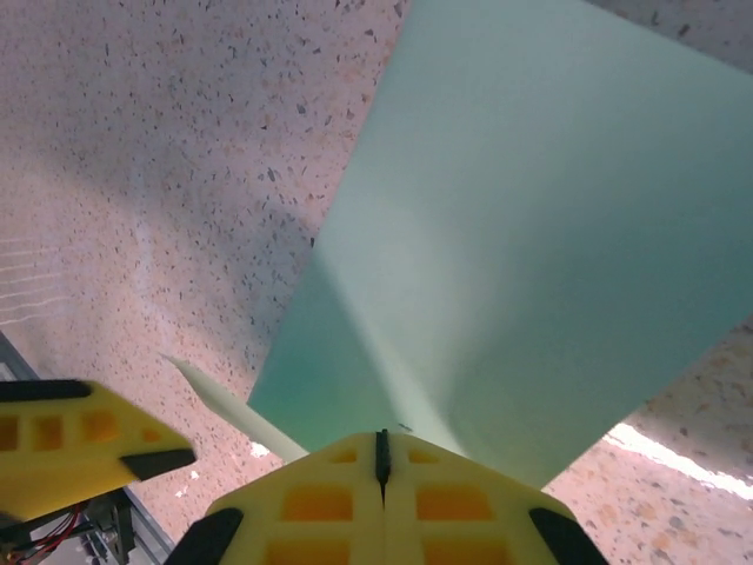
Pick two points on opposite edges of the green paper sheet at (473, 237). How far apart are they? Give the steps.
Physical span ≈ 10.1 cm
Opposite edges: (341, 183), (717, 338)
Span in the image = √((717 − 341)² + (338 − 183)²) = 407 px
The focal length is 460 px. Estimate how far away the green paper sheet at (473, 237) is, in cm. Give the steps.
Depth = focal length × physical span ÷ span in the image = 460 × 10.1 ÷ 407 = 11.4 cm
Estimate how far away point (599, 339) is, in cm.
10.1
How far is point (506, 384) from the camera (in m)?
0.118
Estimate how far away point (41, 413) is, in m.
0.129
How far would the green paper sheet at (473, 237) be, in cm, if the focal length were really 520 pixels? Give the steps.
Depth = focal length × physical span ÷ span in the image = 520 × 10.1 ÷ 407 = 12.9 cm
